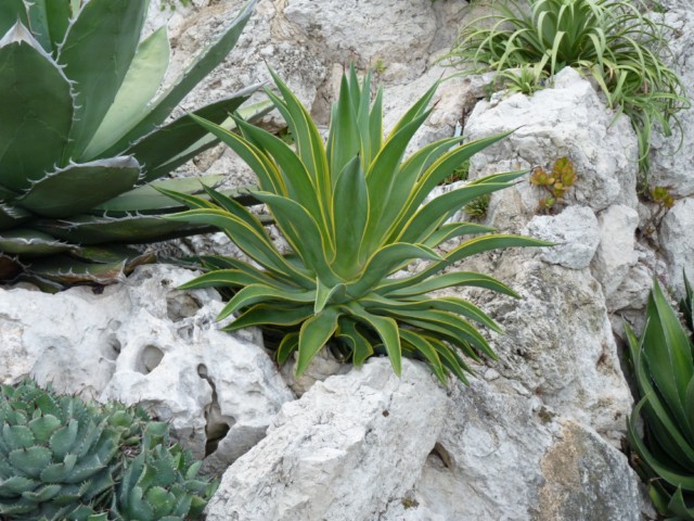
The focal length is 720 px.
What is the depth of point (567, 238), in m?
3.25
